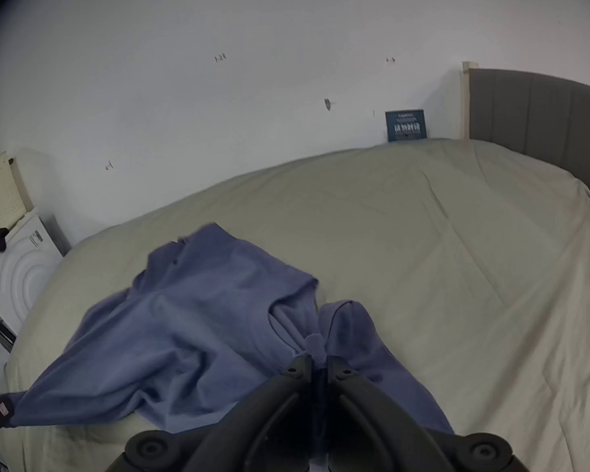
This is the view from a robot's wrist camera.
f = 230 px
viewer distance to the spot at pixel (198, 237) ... 15 inches
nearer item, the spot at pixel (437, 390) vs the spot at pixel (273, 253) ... the spot at pixel (437, 390)
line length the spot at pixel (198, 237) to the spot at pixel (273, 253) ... 6 inches
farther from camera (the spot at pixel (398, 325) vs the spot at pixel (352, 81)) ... the spot at pixel (352, 81)
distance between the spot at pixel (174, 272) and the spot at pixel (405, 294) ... 12 inches
